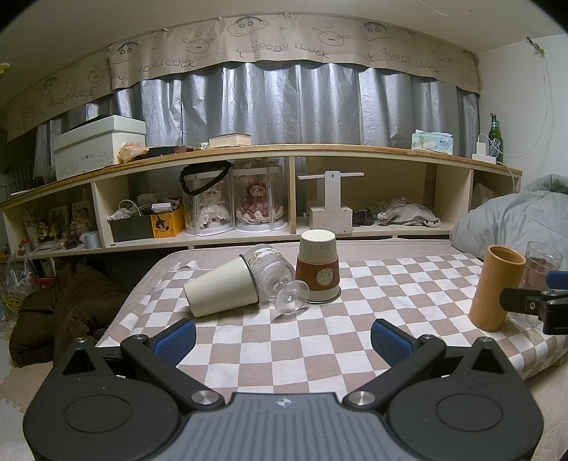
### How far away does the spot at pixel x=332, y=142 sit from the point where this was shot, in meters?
1.032 meters.

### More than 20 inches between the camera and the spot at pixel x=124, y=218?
Yes.

